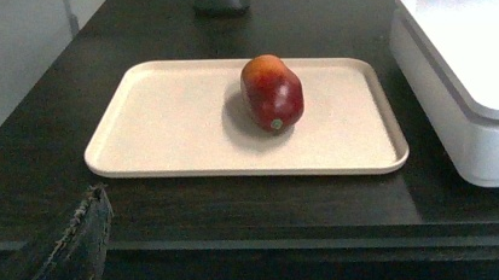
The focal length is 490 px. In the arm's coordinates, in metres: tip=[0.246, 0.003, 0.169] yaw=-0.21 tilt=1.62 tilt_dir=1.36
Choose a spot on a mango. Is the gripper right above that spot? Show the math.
Mango: pixel (272, 92)
Spot straight below the gripper: below the picture
Error right in the picture ≈ 0.003 m
Error up in the picture ≈ 0.343 m
Picture right, in the arm's axes = (cos(yaw), sin(yaw)) = (cos(-0.21), sin(-0.21)) = (0.978, -0.208)
Picture up, in the arm's axes = (-sin(yaw), cos(yaw)) = (0.208, 0.978)
Move = error right · picture right + error up · picture up = 0.003 · (0.978, -0.208) + 0.343 · (0.208, 0.978) = (0.074, 0.335) m
New position = tip + move = (0.246, 0.003) + (0.074, 0.335) = (0.320, 0.338) m
Distance to move = √(0.074² + 0.335²) = 0.343 m
Lined up (within 0.02 m)? 0.343 ≥ 0.02, so no
